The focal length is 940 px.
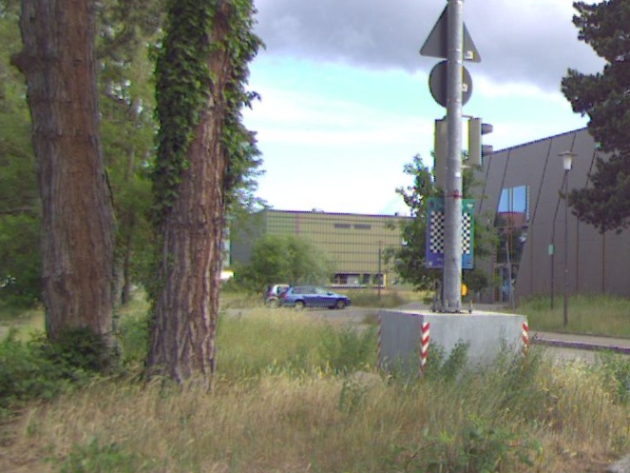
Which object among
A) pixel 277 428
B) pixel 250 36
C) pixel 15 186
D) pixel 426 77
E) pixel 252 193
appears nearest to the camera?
pixel 277 428

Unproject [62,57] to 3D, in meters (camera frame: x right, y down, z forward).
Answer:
(-2.43, -1.72, 10.51)

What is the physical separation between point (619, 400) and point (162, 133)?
536cm

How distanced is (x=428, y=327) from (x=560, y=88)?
26.5 meters

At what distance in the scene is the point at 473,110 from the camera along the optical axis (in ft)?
38.7

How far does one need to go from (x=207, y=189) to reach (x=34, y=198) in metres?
1.94

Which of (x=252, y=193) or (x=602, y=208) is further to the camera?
(x=252, y=193)

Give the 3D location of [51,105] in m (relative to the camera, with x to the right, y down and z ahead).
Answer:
(-2.55, -1.27, 10.59)

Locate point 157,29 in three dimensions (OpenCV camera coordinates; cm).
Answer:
(-152, -203, 1043)

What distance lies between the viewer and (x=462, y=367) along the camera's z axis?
972 cm

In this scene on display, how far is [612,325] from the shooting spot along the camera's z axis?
25.5 metres

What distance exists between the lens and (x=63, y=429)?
26.1ft

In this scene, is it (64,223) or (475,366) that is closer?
(475,366)

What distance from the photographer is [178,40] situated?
10083 millimetres

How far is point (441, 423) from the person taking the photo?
6669 mm

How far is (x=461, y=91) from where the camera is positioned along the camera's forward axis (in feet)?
39.0

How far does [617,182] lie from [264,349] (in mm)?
20829

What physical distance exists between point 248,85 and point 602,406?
5073 mm

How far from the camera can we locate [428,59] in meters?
11.7

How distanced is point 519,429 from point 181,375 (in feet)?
11.9

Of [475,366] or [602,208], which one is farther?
[602,208]

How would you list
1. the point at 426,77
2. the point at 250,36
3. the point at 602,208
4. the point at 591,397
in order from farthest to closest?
the point at 602,208
the point at 426,77
the point at 250,36
the point at 591,397

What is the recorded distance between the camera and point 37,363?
10574 mm
